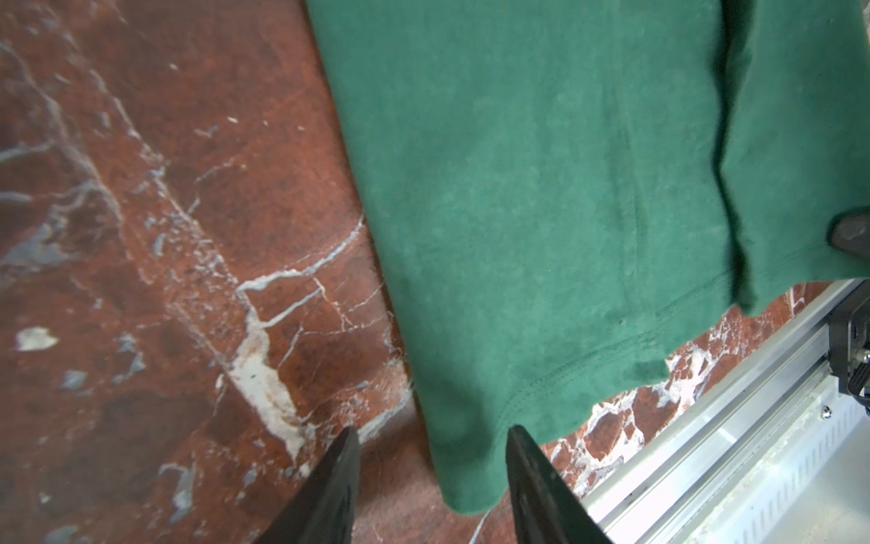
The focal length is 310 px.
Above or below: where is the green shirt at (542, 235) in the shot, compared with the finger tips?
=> above
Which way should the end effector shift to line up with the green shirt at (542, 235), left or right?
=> right
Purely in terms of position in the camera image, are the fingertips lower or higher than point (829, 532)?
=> higher
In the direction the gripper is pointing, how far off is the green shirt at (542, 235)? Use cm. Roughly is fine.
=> 4 cm
